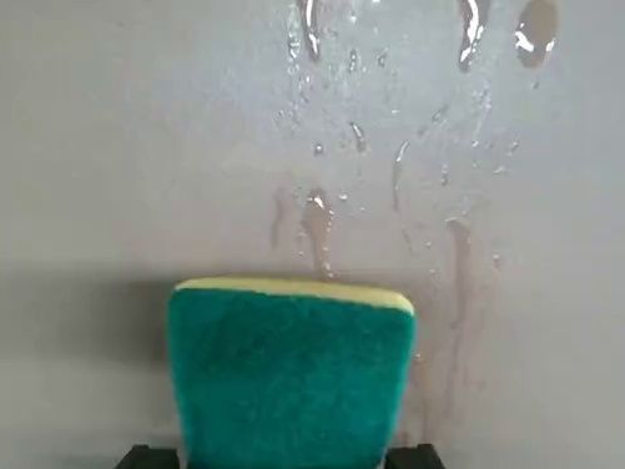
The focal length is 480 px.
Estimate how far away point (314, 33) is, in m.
0.141
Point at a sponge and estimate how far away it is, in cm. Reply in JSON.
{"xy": [288, 368], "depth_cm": 13.2}
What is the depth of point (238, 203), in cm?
15.1
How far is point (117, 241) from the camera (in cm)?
15.3
